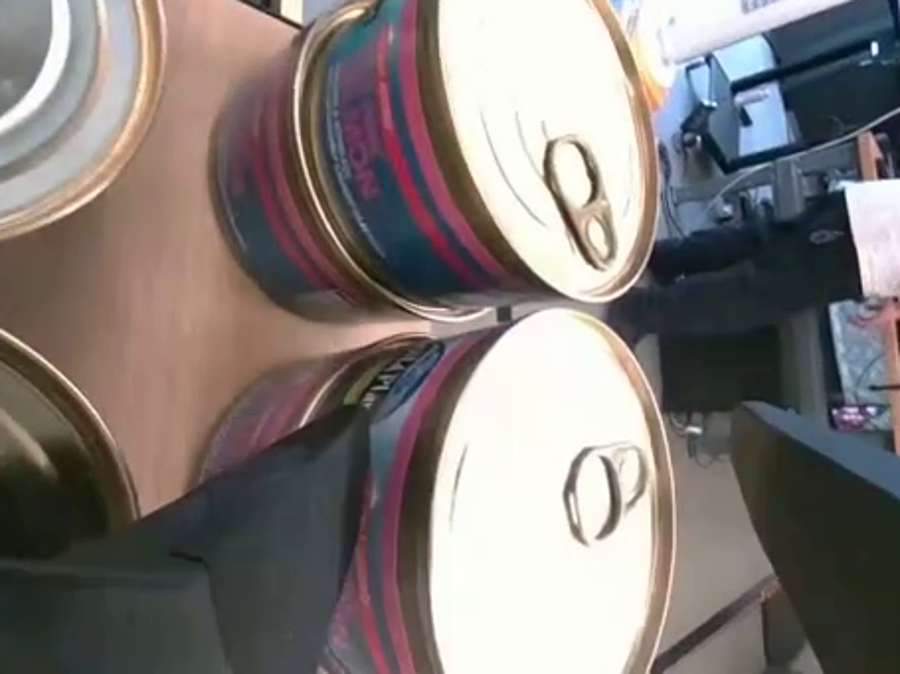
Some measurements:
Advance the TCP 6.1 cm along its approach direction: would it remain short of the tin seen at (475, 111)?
Nope.
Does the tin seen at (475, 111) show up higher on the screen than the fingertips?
Yep.
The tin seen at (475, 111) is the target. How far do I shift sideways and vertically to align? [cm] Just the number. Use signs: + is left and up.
1.6, 5.0
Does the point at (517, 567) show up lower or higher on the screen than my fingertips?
Lower.
